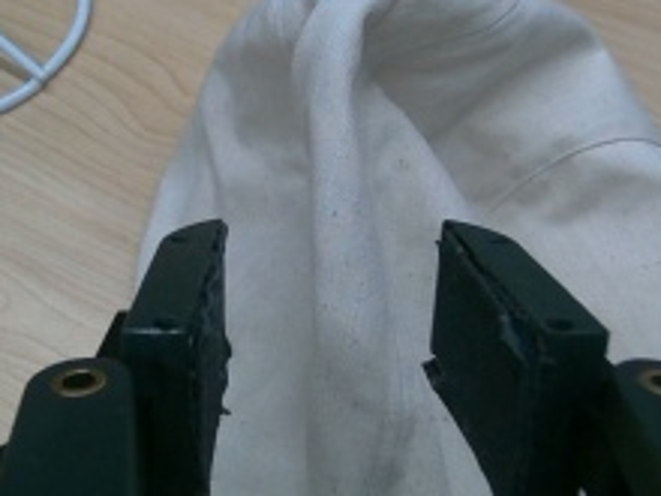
(1) How far into the scene is the spot at pixel (160, 43), counting from the camera, in cm?
Solution: 29.6
(2) What is the distance between the camera and the spot at pixel (512, 1), in cm?
Solution: 19.4
(3) Along the camera's viewing axis, how much farther is the spot at pixel (464, 55) than the spot at pixel (328, 395), in cm?
Solution: 5.5
(4) How far are the spot at pixel (464, 55) and the spot at pixel (328, 395) from each other, in cm?
Solution: 11.1
